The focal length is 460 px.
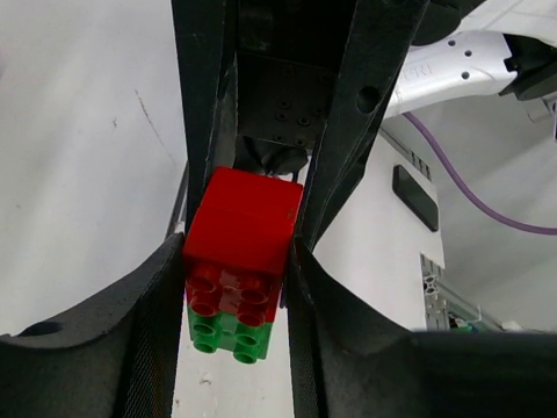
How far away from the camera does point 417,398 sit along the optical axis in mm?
45

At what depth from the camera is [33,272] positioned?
13.95 inches

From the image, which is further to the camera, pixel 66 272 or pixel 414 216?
pixel 414 216

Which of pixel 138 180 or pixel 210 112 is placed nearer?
pixel 210 112

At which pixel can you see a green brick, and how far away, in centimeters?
(230,329), 15.8 centimeters

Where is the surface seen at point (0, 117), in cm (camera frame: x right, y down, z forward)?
(-24.0, -7.8, 37.4)

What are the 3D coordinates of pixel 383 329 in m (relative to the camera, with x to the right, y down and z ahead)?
(0.018, 0.020, 0.079)

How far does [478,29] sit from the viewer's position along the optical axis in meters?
0.342

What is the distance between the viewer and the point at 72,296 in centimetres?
37.1

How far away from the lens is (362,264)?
713 millimetres

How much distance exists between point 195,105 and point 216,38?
0.90 inches

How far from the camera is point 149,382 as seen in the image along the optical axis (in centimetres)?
8.9

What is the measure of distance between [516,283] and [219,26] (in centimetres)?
159.8

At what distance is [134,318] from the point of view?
0.082m

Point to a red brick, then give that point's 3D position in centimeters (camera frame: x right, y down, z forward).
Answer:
(243, 216), at (-1.1, 0.2, 14.3)

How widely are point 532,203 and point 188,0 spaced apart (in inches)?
49.30

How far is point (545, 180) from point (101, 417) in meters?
1.255

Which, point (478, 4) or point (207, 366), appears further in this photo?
point (207, 366)

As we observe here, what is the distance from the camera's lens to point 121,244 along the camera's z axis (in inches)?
16.53
